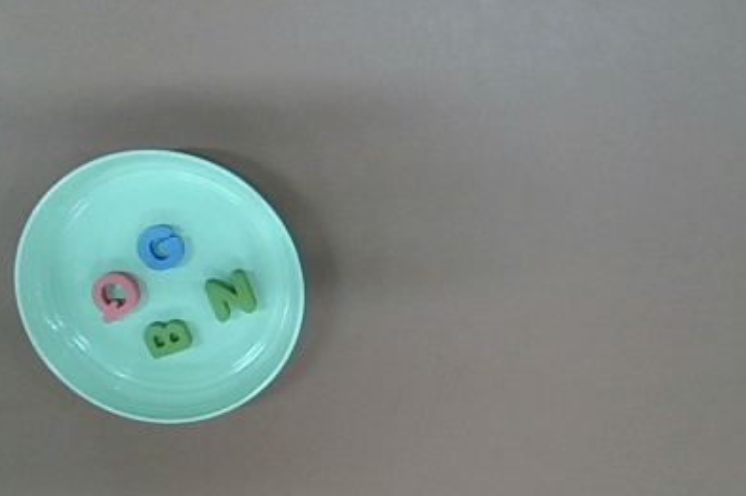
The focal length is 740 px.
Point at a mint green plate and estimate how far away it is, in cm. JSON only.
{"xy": [84, 228], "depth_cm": 51.4}
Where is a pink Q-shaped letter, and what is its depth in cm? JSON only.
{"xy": [118, 295], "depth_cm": 52.8}
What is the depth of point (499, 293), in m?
0.537
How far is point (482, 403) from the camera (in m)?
0.560
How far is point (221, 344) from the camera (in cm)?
54.0
